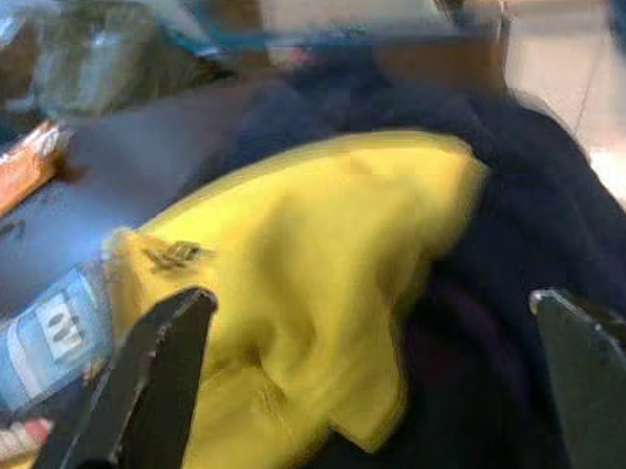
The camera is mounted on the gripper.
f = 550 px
please estimate depth for the yellow shirt at <302, 268>
Measure in inches.
around 7.9 in
What distance is there between the point at <91, 398> and the yellow shirt at <302, 268>, in inches?
around 5.1 in
Tell me the distance from the camera to the point at <107, 465>. Measure in inches.
around 2.6 in
Would the point at <492, 142> be more than 4.7 in from the camera in this shot? (yes/no)
yes
